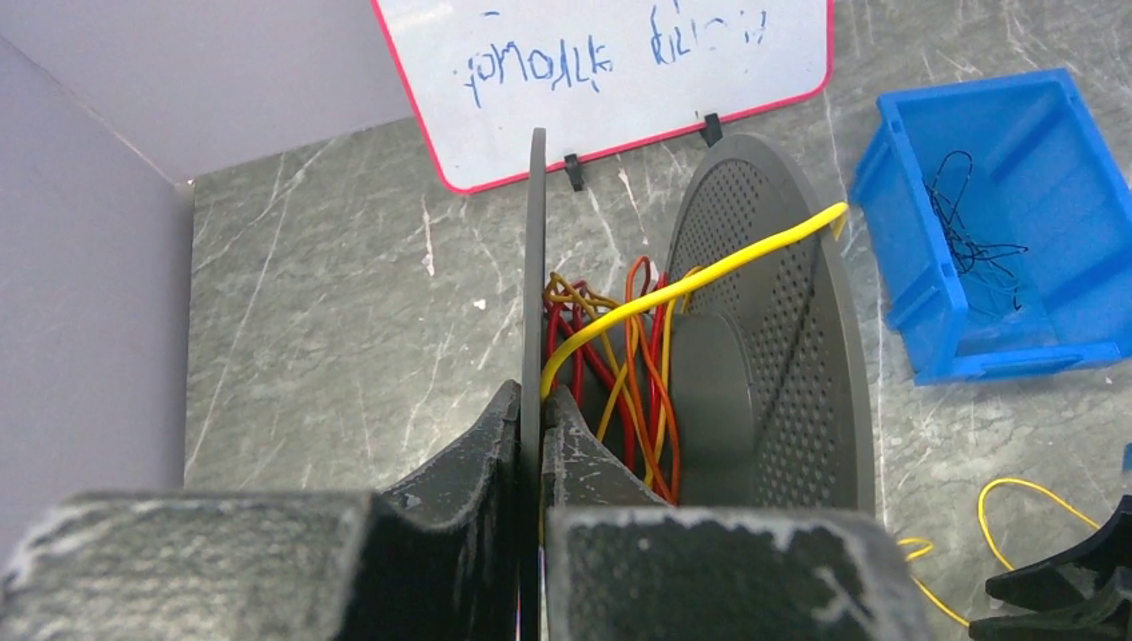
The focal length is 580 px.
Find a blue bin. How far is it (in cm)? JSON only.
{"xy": [988, 192], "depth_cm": 55.9}
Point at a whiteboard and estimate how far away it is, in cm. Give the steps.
Location: (610, 72)
Edges: (410, 96), (809, 96)
Apparent span = 809 - 410 = 399 px
True span ≈ 41.0 cm
Depth = focal length × true span / apparent span = 580 × 41.0 / 399 = 59.6 cm
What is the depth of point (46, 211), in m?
0.523
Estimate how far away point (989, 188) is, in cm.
56.0
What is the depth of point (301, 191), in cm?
67.8
